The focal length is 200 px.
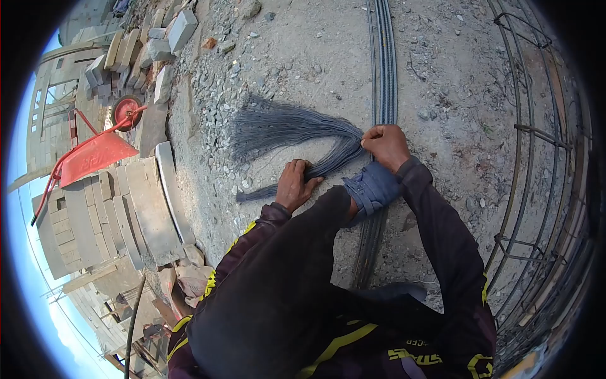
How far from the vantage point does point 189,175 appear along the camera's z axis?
789 millimetres

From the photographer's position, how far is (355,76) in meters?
0.409

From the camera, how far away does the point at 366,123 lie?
438 mm

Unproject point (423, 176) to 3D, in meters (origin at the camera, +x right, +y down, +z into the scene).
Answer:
(0.199, -0.031, 0.283)

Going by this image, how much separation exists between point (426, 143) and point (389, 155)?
173 mm

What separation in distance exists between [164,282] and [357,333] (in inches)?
53.11

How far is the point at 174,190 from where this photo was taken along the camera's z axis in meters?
0.849

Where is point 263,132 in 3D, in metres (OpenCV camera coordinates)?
(-0.126, -0.188, 0.555)

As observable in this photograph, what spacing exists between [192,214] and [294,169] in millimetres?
680

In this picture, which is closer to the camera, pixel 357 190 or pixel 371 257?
pixel 357 190

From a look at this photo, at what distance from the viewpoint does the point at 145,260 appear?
2.117m

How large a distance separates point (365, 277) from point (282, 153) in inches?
18.06

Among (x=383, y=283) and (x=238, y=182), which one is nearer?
(x=383, y=283)

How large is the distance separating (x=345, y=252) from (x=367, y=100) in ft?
1.457

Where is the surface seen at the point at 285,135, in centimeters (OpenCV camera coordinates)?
(-5.7, -16.5, 52.2)

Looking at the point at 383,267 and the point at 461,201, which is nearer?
the point at 461,201

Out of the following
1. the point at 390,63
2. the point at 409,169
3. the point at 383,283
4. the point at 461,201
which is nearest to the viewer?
the point at 409,169

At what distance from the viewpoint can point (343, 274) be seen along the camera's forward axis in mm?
609

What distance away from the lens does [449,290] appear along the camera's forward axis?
215 mm

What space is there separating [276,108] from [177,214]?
78.4 centimetres

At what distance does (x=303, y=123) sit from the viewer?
1.577 ft

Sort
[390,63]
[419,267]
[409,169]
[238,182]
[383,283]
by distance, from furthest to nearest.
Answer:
[238,182]
[383,283]
[419,267]
[390,63]
[409,169]

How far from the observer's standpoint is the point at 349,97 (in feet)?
1.432
